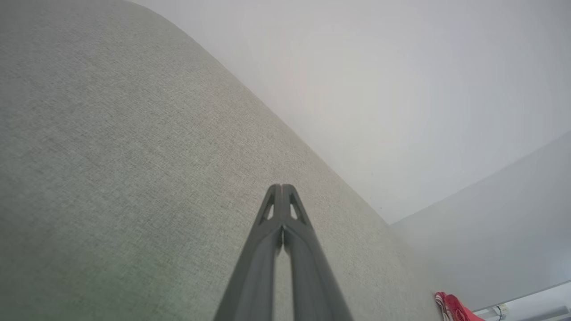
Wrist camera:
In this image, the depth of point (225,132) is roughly 27 centimeters.
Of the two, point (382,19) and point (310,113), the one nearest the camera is point (382,19).
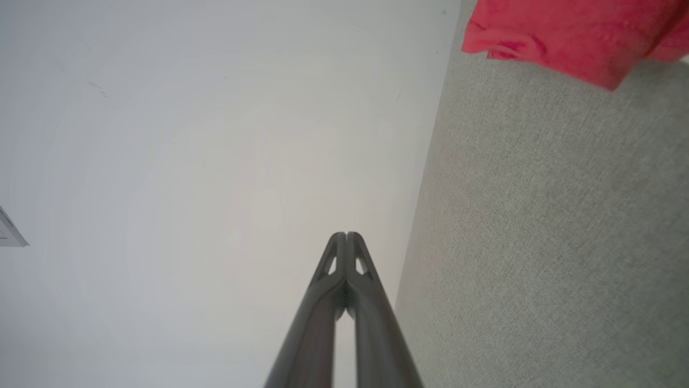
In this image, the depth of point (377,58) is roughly 50 centimeters.
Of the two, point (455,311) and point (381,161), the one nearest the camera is point (455,311).
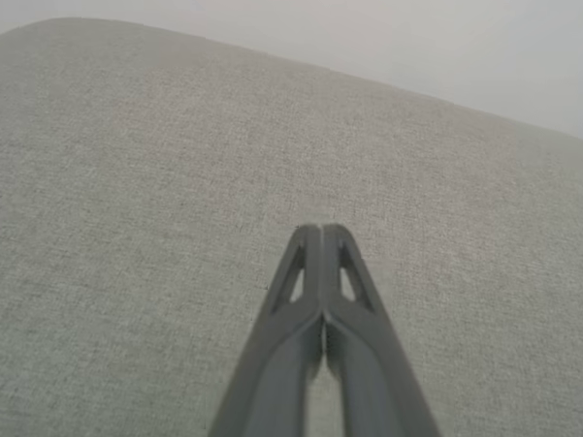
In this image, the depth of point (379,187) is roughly 30 centimeters.
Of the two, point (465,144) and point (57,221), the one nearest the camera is point (57,221).
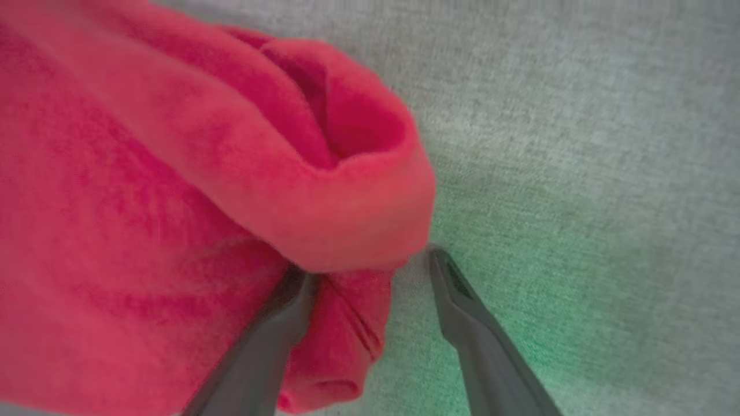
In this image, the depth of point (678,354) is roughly 8 centimeters.
